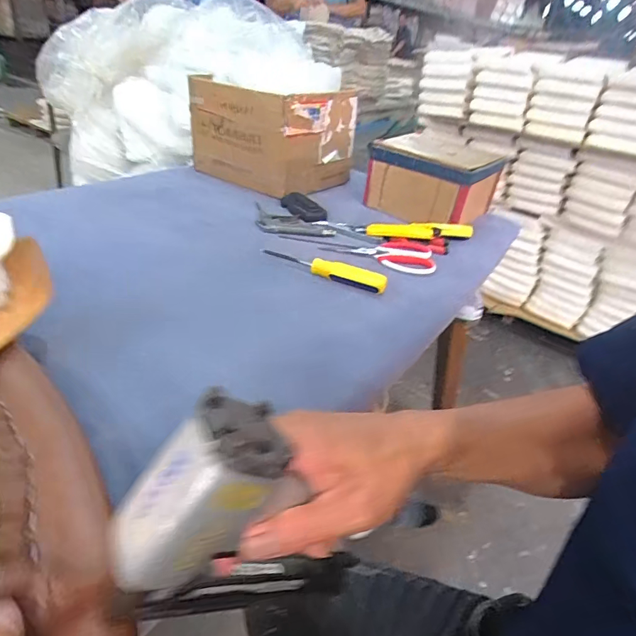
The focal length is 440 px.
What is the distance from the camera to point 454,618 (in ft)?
1.503

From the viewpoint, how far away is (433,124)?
5.115 feet

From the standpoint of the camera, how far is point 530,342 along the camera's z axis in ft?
6.168

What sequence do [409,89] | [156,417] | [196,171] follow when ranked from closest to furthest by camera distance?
[156,417] → [196,171] → [409,89]

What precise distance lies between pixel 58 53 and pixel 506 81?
1488 mm

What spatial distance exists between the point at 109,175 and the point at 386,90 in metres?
1.396

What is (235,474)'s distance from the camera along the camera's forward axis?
0.186 m

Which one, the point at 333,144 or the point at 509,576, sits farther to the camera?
the point at 509,576

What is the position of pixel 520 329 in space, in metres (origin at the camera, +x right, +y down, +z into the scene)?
(0.891, 0.051, 1.934)

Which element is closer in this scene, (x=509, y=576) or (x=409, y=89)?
(x=509, y=576)

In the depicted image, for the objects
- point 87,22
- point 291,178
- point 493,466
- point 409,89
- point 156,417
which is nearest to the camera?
point 493,466

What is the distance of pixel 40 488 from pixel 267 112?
692 millimetres

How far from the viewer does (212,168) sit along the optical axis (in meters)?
1.005

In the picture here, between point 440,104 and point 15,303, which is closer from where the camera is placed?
point 15,303

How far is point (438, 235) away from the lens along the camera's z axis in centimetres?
79.2

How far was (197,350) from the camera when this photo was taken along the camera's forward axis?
1.673ft

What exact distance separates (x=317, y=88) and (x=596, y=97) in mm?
1083

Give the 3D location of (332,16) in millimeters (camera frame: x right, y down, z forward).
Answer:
(71, -1517, 2209)

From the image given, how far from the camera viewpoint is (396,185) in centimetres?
90.1

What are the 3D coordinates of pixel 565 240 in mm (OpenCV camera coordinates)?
(928, -291, 1646)

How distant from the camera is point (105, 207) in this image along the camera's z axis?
30.91 inches

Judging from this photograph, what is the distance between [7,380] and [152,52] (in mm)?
1458

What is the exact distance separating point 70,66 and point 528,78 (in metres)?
1.529
